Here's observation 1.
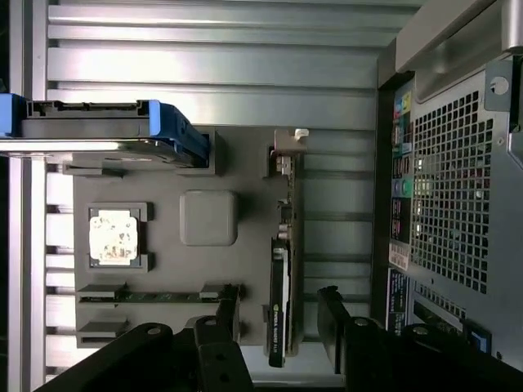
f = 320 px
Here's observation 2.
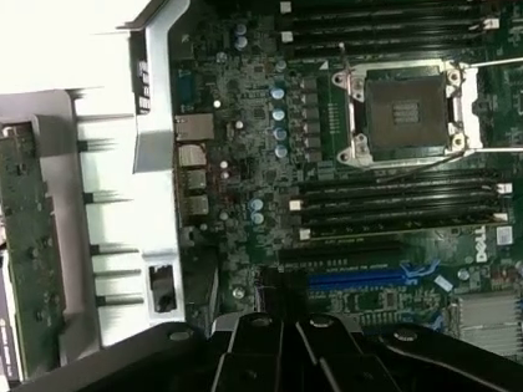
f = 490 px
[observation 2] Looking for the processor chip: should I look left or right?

right

